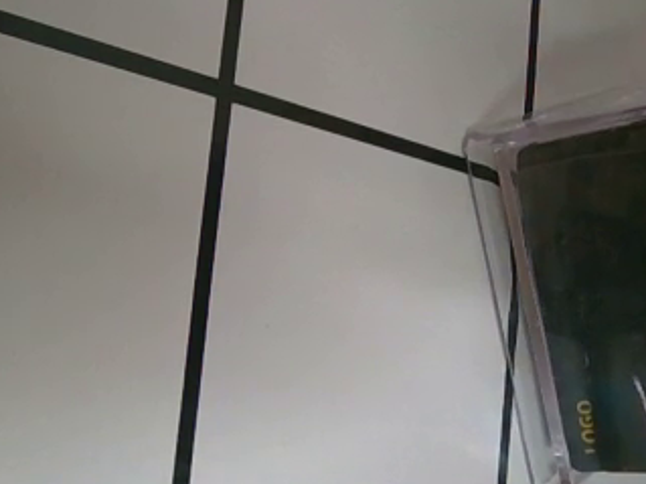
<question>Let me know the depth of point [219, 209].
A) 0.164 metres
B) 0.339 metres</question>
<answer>A)</answer>
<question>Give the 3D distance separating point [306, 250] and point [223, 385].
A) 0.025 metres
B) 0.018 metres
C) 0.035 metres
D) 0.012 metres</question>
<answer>C)</answer>
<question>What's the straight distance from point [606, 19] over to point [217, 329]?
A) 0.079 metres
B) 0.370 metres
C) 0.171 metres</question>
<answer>C)</answer>
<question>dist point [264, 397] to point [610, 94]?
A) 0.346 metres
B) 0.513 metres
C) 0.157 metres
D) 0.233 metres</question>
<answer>C)</answer>
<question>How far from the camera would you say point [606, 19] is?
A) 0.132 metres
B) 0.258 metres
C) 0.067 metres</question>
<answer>B)</answer>
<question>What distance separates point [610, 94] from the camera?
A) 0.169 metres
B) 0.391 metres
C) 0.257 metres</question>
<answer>C)</answer>
